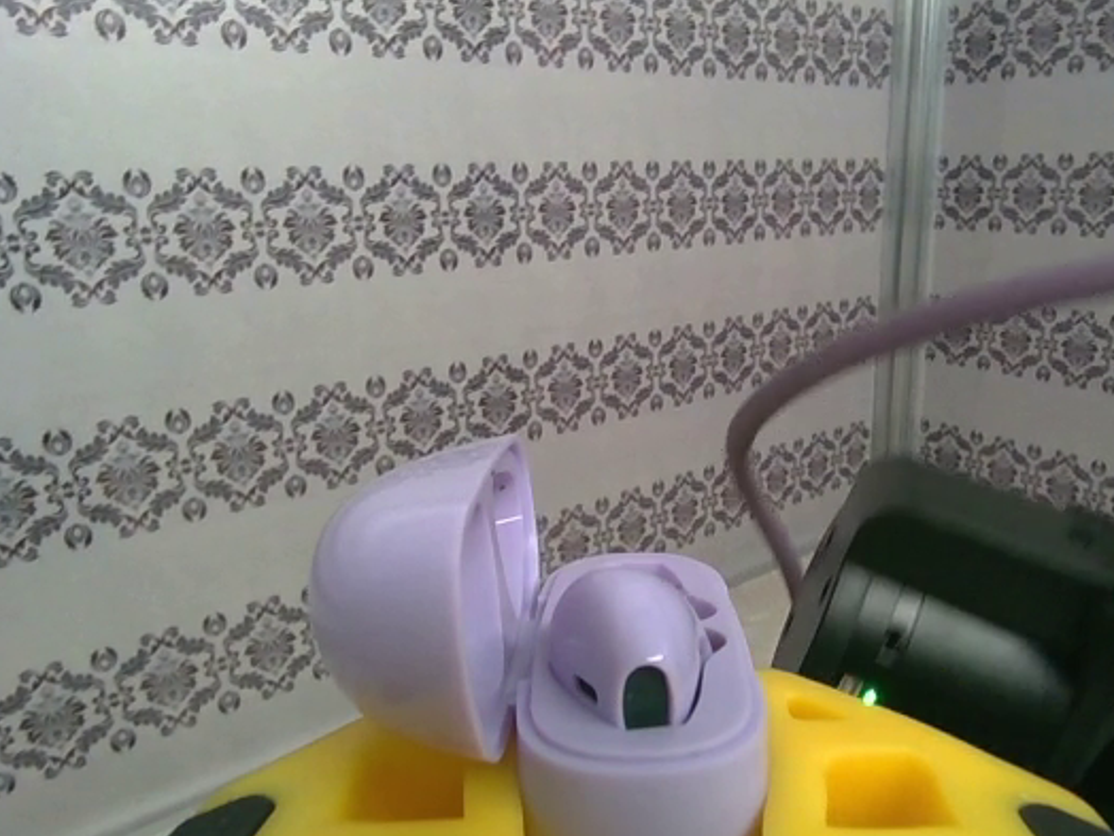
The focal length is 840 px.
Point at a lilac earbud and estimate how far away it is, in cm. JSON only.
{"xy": [632, 649], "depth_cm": 6.2}
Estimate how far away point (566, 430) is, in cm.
65.8
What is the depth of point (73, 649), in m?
0.474
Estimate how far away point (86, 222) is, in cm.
44.0
